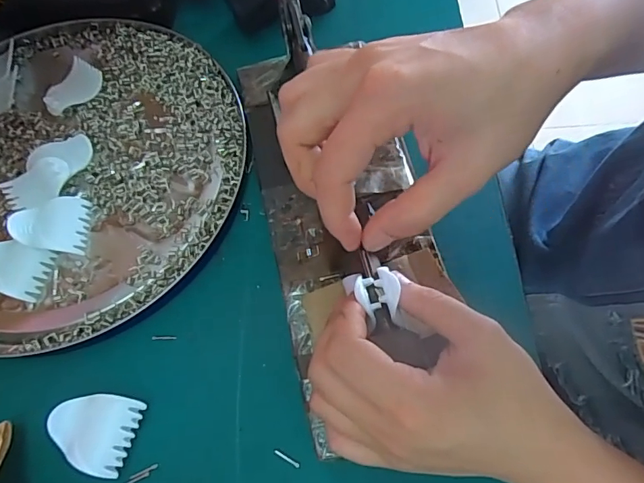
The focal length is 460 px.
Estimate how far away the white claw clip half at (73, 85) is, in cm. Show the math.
Opposite edges: (92, 65), (54, 115)
Physical size ≈ 4.8 cm
Size in the image = √((92 − 54)² + (115 − 65)²) = 63 px
Depth = focal length × physical size / size in the image = 460 × 4.8 / 63 = 35.0 cm
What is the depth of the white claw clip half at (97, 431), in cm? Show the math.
Opposite edges: (47, 419), (142, 419)
Physical size ≈ 5.3 cm
Size in the image = 142 − 47 = 95 px
Depth = focal length × physical size / size in the image = 460 × 5.3 / 95 = 25.7 cm
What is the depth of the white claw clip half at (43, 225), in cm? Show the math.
Opposite edges: (6, 225), (89, 225)
Physical size ≈ 5.5 cm
Size in the image = 89 − 6 = 83 px
Depth = focal length × physical size / size in the image = 460 × 5.5 / 83 = 30.5 cm
